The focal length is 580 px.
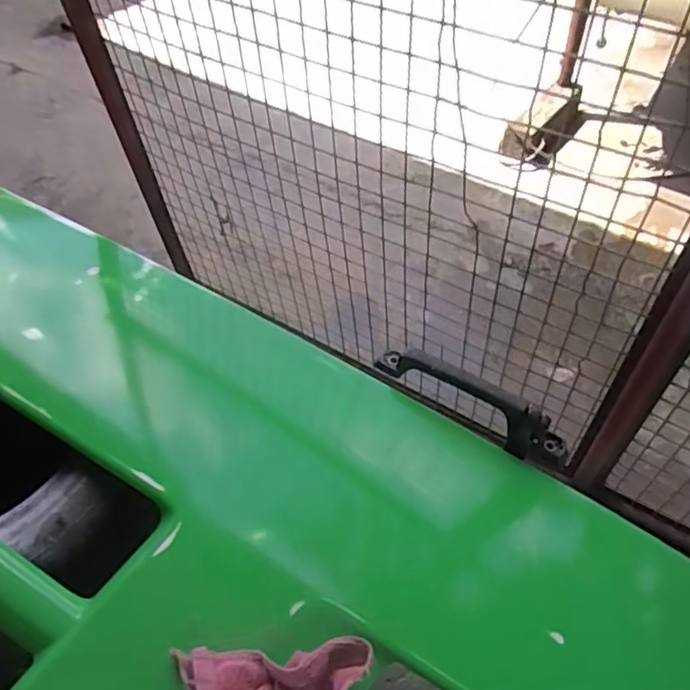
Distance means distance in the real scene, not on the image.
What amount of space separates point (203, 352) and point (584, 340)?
0.872 meters

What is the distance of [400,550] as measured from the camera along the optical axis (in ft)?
4.540

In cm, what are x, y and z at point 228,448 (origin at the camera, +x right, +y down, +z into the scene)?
(-30.4, 27.4, 151.6)

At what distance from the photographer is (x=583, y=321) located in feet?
3.323

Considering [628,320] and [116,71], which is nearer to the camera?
[628,320]

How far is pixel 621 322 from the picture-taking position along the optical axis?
96.9 centimetres

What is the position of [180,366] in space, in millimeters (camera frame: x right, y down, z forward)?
(-407, 57, 1466)

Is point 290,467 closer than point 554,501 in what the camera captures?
No

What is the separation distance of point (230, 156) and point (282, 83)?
26.8cm

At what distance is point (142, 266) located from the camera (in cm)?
87.6

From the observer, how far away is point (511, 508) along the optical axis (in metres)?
1.259

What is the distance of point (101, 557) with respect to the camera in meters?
0.644

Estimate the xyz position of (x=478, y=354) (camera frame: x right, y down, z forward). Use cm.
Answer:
(28.3, 2.2, 122.8)

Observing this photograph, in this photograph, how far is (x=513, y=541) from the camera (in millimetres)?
1247

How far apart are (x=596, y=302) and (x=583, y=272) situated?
0.068 metres

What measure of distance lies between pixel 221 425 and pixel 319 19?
94.2 cm

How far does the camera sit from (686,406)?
100.2cm

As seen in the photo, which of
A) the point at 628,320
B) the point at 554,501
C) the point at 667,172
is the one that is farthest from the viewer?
the point at 554,501

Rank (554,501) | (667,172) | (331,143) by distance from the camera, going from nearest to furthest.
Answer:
(667,172)
(331,143)
(554,501)

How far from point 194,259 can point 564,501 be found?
119.3cm

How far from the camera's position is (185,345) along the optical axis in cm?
143.7

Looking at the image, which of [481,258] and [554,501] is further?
[554,501]

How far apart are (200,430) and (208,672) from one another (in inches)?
41.05
